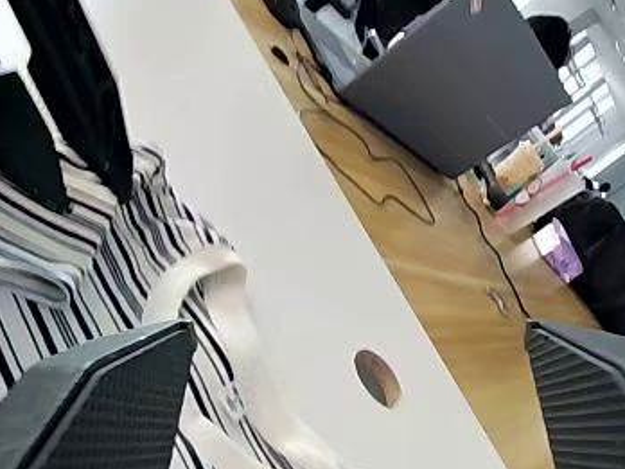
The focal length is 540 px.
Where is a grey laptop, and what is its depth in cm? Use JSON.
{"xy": [469, 79], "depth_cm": 76.4}
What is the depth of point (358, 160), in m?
0.647
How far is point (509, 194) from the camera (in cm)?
124.5
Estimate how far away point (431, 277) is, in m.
0.609
